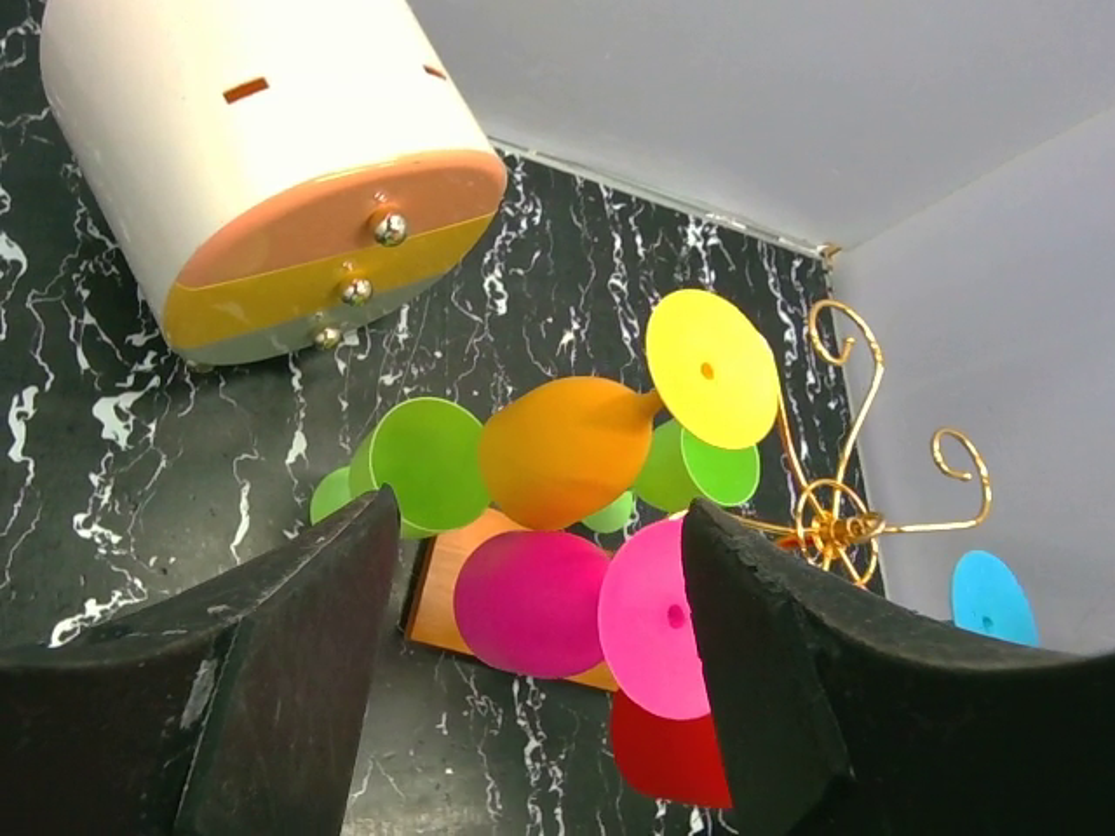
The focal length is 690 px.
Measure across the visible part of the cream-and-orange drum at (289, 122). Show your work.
Physical size: about 21.5 cm
Opposite edges: (104, 215), (433, 50)
Size in pixels = sqrt((433 - 104)^2 + (215 - 50)^2) = 368 px
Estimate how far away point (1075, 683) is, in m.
0.042
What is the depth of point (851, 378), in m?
0.948
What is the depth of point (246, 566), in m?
0.102
